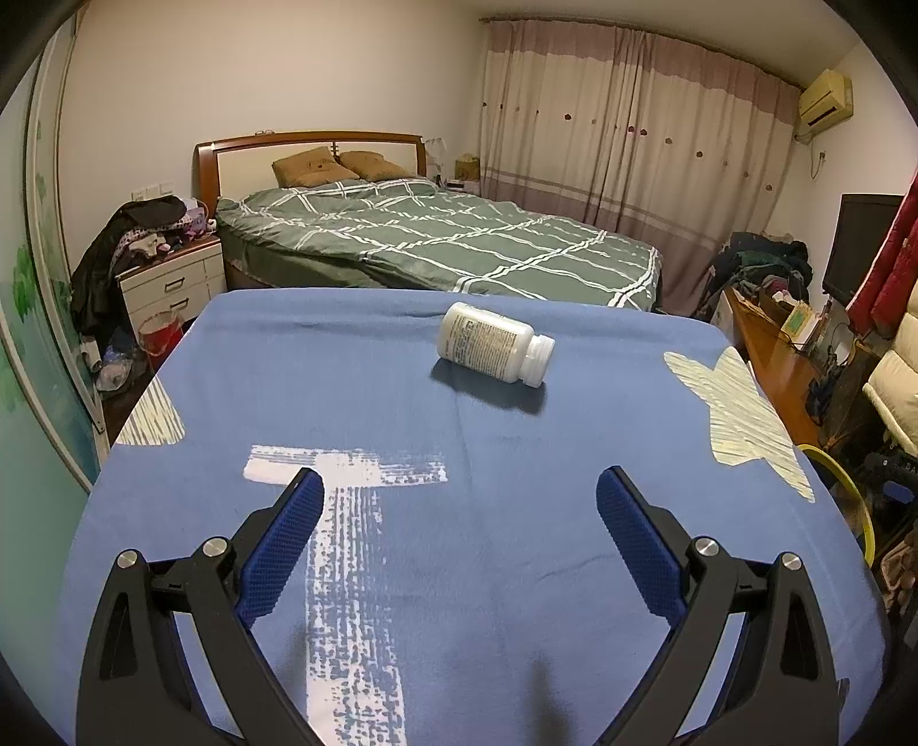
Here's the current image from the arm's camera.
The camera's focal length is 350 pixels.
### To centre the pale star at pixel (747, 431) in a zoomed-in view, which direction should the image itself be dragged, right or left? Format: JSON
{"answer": "left"}

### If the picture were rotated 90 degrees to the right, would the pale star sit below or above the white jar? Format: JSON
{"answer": "below"}

